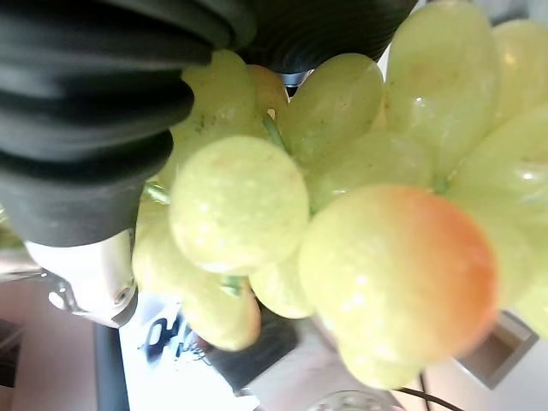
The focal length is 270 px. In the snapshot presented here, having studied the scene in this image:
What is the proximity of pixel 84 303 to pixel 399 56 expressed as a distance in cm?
15.0

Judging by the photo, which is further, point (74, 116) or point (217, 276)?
point (217, 276)

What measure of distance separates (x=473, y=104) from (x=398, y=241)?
43 mm

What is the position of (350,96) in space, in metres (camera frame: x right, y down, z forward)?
(0.025, -0.036, 0.076)

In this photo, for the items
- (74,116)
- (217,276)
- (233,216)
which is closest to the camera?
(74,116)

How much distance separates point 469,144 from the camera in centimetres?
7.3

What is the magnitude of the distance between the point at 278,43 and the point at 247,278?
0.073 metres

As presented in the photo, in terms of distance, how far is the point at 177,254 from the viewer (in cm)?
9.3

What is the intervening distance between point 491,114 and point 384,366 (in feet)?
0.246

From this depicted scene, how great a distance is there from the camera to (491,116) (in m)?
0.071

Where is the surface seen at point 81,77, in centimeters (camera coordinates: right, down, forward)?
(-3.1, -2.5, 4.6)

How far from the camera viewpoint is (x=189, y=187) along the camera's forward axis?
69 millimetres

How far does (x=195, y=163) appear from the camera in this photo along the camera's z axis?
6.9cm

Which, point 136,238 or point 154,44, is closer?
point 154,44

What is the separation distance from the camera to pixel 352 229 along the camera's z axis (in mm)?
66

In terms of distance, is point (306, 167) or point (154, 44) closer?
point (154, 44)

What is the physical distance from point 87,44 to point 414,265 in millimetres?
73

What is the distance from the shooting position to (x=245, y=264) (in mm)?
74

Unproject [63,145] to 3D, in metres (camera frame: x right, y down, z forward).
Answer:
(-0.036, -0.014, 0.049)

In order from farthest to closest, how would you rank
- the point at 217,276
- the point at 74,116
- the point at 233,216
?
1. the point at 217,276
2. the point at 233,216
3. the point at 74,116

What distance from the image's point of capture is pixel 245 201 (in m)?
0.067

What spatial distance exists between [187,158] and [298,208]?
0.035 meters

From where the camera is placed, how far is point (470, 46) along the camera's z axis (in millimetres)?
65
